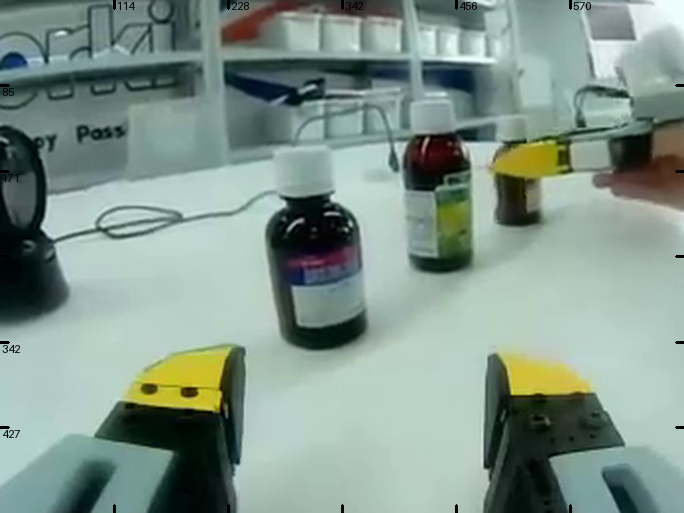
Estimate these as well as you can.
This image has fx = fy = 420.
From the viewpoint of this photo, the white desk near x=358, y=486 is 13.6 cm away.
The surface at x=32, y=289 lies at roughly 25.9 cm from the camera.
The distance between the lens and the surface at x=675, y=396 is 13.3 cm.
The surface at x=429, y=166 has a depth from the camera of 27.7 cm.
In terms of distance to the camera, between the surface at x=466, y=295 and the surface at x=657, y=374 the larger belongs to the surface at x=466, y=295.
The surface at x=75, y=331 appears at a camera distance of 24.7 cm.
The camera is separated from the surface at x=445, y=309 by 25.6 cm.
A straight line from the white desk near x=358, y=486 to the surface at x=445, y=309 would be 14.2 cm long.
